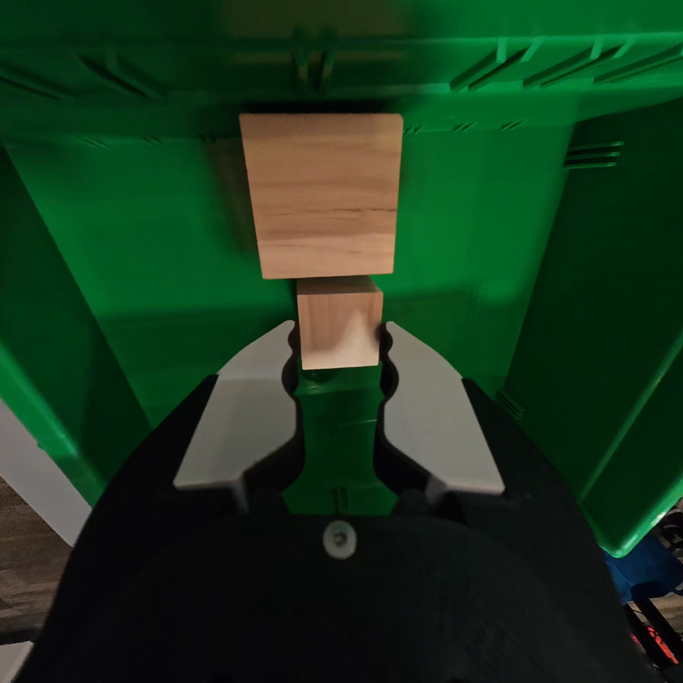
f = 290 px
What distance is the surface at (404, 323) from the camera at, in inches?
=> 7.2 inches
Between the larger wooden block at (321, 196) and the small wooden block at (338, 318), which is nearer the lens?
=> The larger wooden block
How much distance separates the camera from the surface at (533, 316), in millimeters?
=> 185 millimeters
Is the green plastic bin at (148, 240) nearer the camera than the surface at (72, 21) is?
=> No
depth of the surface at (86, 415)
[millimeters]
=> 153 millimeters
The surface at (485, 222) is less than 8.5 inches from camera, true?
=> Yes
